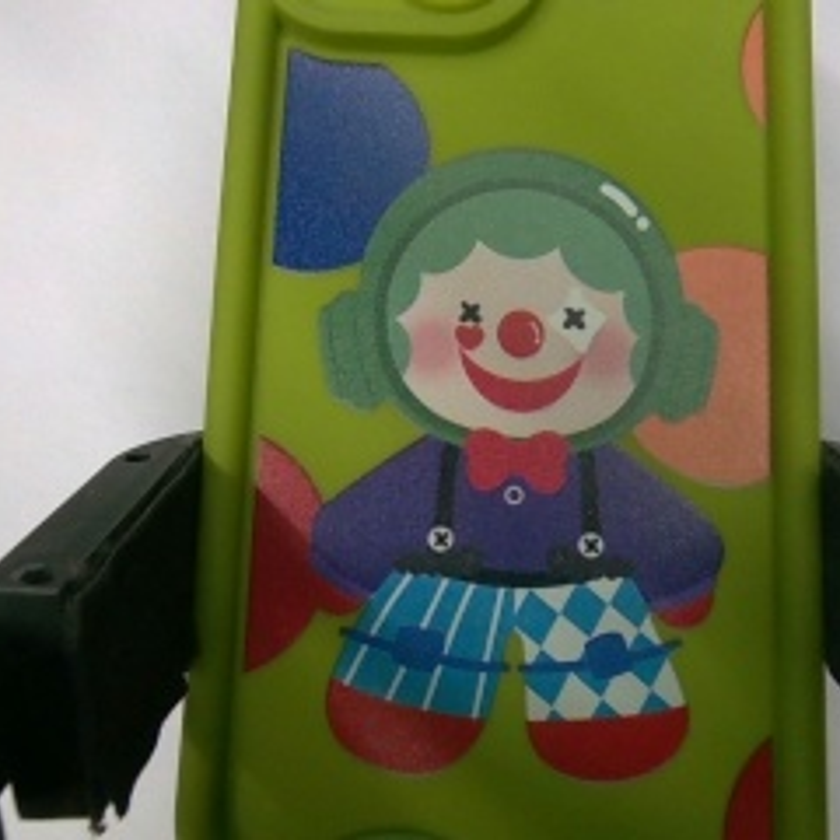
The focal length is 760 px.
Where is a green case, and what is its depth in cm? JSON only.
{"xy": [512, 656], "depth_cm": 7.7}
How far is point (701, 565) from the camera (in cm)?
7.8
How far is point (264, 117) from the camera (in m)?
0.085
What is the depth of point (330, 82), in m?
0.086
